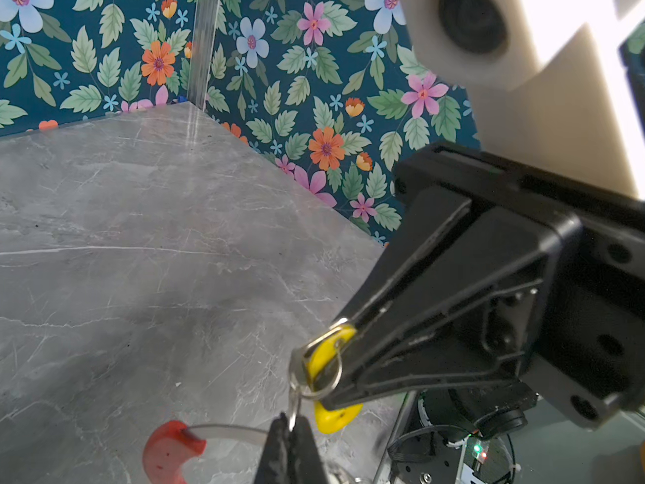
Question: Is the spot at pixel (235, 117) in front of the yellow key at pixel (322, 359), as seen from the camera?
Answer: No.

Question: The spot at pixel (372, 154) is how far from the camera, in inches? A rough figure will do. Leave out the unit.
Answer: 27

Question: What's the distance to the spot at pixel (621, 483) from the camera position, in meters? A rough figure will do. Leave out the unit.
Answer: 0.50

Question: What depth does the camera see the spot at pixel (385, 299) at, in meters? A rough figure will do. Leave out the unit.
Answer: 0.11

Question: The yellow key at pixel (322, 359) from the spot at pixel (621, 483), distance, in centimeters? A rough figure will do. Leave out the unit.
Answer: 64

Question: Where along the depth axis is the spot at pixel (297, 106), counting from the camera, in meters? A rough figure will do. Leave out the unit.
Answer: 0.72

